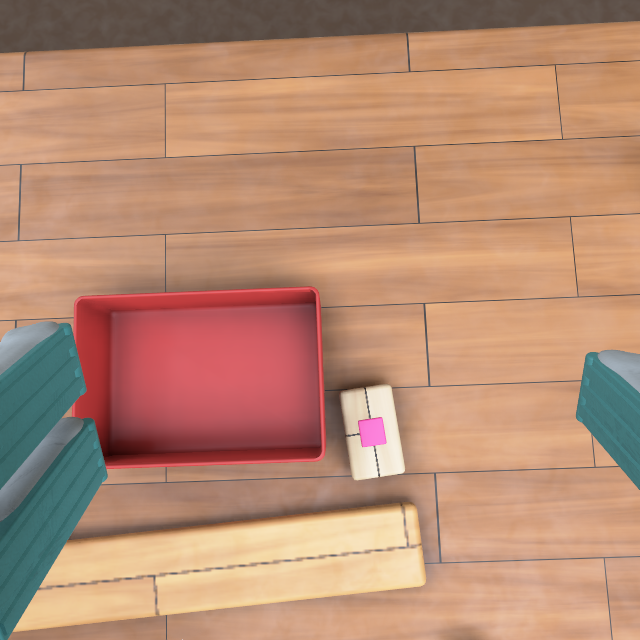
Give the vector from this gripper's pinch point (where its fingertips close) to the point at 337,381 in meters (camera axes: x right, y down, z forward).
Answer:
(0.018, 0.055, 0.502)

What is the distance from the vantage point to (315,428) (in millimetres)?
624

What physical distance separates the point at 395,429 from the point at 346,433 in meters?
0.055

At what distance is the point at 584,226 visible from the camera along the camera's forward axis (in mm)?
650

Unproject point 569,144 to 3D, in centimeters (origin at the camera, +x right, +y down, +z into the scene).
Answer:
(31.2, -21.9, 66.3)

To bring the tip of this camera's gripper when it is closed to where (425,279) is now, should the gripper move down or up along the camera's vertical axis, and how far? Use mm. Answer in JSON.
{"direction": "up", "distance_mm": 68}

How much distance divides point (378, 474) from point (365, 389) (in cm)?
9.4

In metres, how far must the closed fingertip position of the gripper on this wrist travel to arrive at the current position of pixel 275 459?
0.427

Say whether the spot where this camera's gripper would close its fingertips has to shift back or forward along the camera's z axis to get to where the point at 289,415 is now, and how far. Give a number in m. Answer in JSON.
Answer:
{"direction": "forward", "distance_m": 0.495}

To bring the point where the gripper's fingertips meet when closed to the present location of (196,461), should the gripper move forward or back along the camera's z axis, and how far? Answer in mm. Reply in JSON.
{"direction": "forward", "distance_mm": 410}

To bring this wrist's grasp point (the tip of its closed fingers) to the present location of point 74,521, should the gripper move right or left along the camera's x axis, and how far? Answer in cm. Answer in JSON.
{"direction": "left", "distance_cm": 5.9}

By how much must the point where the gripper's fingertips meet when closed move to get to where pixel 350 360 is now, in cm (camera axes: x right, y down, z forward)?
(3.3, 3.0, 50.5)

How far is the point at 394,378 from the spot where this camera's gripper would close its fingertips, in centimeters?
51.1

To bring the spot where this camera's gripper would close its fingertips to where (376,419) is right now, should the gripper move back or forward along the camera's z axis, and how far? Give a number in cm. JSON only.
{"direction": "forward", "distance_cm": 45.9}

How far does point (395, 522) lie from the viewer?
1.941 ft

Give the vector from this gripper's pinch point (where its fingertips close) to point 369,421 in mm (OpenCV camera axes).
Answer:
(52, 95, 459)

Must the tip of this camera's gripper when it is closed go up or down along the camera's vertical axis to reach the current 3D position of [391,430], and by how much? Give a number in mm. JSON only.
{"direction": "down", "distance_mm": 105}

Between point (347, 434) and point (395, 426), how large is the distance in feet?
0.178

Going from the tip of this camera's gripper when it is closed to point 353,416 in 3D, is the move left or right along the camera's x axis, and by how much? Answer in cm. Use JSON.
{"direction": "right", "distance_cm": 3.4}

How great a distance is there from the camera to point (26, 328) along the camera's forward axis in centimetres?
11.8
